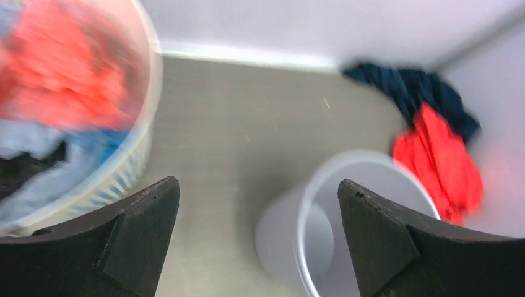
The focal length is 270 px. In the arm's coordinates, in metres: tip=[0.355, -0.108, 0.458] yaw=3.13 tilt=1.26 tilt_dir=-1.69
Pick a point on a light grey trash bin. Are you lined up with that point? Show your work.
Light grey trash bin: at (298, 262)
Spot straight below the gripper: (190, 232)
Error right in the picture ≈ 0.108 m
Error up in the picture ≈ -0.049 m
Picture right, in the arm's axes = (cos(yaw), sin(yaw)) = (cos(3.13), sin(3.13)) = (-1.000, 0.012)
Picture up, in the arm's axes = (-sin(yaw), cos(yaw)) = (-0.012, -1.000)
Move = error right · picture right + error up · picture up = 0.108 · (-1.000, 0.012) + (-0.049) · (-0.012, -1.000) = (-0.107, 0.050) m
New position = tip + move = (0.355, -0.108) + (-0.107, 0.050) = (0.248, -0.058) m
Distance to move = √((-0.107)² + 0.050²) = 0.118 m
Lined up (within 0.02 m)? 0.118 ≥ 0.02, so no
